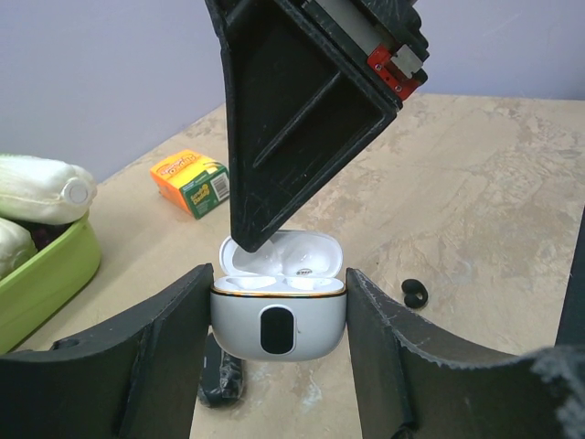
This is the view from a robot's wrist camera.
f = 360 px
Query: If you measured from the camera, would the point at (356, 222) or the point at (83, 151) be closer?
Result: point at (356, 222)
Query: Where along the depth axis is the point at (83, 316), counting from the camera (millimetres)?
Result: 394
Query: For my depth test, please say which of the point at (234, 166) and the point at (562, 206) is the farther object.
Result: point at (562, 206)
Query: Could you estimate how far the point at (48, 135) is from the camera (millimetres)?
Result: 573
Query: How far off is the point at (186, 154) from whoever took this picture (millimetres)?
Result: 550
